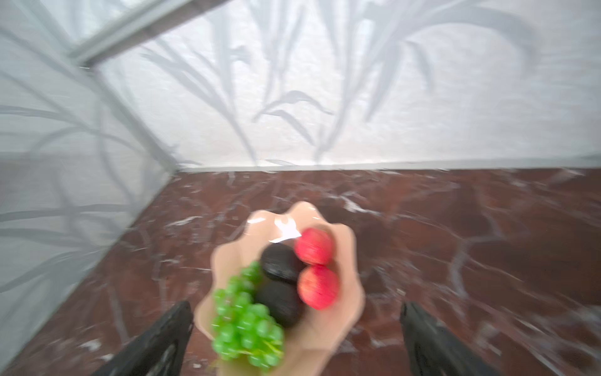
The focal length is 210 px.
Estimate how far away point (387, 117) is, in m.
0.429
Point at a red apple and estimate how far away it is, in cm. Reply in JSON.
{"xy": [318, 279], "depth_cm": 29.4}
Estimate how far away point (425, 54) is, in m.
0.339
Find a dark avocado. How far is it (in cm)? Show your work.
Pixel: (278, 295)
Edge pixels: (264, 284), (300, 317)
Apparent size = √((300 - 264)² + (317 - 284)²) = 49 px
Actual size ≈ 6.7 cm
Distance from the camera = focal length · actual size / apparent size = 210 · 6.7 / 49 = 28.7 cm
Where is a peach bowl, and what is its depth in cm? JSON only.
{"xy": [315, 336], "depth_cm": 28.2}
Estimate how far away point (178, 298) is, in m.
0.425
